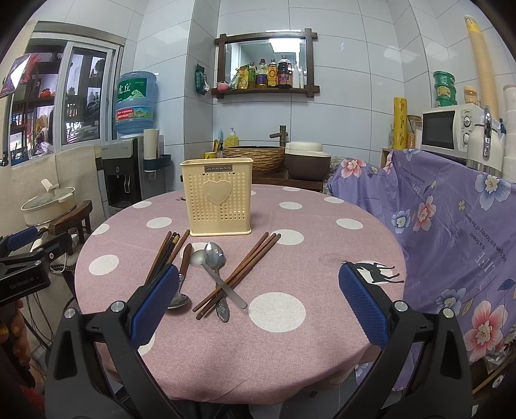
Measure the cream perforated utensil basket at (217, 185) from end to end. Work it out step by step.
Actual span ≈ 13.2 cm
Edge pixels: (185, 198), (250, 195)
Apparent span = √((250 − 185)² + (198 − 195)²) = 65 px
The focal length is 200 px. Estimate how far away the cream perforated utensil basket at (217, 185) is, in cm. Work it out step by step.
Depth = focal length × actual span ÷ apparent span = 200 × 13.2 ÷ 65 = 40.6 cm
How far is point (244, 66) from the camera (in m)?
1.15
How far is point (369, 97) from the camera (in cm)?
110.3
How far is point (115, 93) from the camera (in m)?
0.91
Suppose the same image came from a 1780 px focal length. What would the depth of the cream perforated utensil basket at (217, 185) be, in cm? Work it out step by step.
Depth = focal length × actual span ÷ apparent span = 1780 × 13.2 ÷ 65 = 361.5 cm
